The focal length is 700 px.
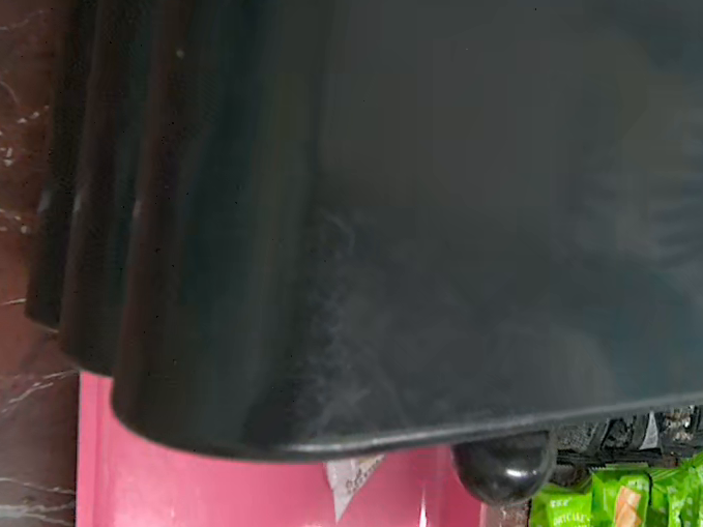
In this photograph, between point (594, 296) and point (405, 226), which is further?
point (594, 296)

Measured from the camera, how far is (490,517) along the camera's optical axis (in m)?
0.403

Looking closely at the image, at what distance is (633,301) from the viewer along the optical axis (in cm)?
17.3

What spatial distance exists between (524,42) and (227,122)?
2.64 inches

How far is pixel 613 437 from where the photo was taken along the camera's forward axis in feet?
1.389

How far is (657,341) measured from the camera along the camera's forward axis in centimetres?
17.8

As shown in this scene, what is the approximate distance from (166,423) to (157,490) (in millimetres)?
182

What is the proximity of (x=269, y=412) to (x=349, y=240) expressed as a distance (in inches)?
1.28

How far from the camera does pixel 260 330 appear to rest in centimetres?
13.5

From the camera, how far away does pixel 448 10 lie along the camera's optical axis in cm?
14.3

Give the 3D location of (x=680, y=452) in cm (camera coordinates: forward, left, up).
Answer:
(46.3, -23.1, -12.6)

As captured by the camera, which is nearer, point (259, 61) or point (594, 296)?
point (259, 61)

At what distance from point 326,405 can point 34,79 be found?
19.3cm

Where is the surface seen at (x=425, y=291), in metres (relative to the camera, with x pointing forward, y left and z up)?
(0.146, -0.016, -0.005)

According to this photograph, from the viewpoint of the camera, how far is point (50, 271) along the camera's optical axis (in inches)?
10.65

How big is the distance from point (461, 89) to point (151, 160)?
0.204ft

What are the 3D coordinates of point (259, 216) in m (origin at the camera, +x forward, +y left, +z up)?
(0.134, 0.015, 0.008)

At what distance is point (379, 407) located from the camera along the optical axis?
14.3 cm

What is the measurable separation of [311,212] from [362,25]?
0.036 m

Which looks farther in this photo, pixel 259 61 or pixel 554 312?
pixel 554 312

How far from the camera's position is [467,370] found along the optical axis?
15.1cm
